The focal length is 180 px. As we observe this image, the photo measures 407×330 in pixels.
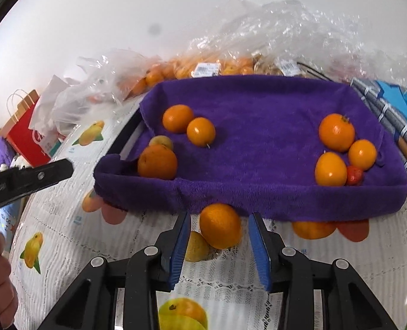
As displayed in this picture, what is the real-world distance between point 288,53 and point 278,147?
233 millimetres

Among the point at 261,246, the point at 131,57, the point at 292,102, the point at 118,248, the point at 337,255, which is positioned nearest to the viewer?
the point at 261,246

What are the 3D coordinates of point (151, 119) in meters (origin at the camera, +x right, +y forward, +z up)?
(-0.073, 0.239, 0.063)

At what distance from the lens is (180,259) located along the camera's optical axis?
0.080 metres

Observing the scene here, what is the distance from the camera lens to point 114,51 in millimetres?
264

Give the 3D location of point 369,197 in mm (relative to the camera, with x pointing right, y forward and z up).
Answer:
(133, 100, -26)

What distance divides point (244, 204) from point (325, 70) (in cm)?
30.5

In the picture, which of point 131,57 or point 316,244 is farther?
point 131,57

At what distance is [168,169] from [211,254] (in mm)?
83

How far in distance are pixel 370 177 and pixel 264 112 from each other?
161mm

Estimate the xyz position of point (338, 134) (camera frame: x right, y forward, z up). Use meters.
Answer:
(0.135, 0.145, 0.033)

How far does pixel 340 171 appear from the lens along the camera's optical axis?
123mm

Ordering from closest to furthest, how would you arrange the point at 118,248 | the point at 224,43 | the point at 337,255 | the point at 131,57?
the point at 337,255
the point at 118,248
the point at 131,57
the point at 224,43

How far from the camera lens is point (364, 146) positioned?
5.04 inches

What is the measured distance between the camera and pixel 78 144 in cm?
29.1

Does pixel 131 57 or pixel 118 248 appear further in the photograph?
pixel 131 57

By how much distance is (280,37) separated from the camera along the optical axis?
0.279 metres

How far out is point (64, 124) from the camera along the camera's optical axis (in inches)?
16.84

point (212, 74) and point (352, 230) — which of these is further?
point (212, 74)

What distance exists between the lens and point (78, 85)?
0.258m

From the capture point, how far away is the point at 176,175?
0.188 meters

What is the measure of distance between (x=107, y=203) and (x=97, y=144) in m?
0.136

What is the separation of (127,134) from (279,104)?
21.7cm
